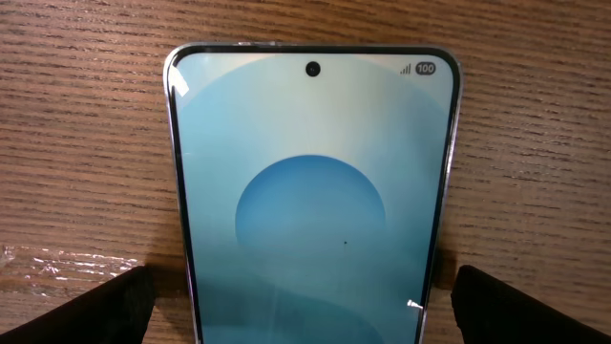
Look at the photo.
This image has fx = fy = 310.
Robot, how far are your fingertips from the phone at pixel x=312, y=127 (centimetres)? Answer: 5 centimetres.
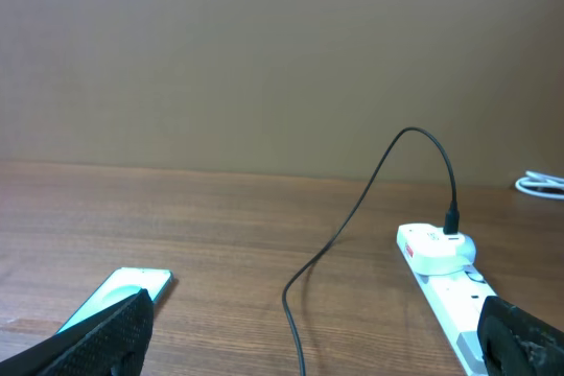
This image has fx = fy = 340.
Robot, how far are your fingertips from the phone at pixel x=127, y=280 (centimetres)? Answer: 34 centimetres.
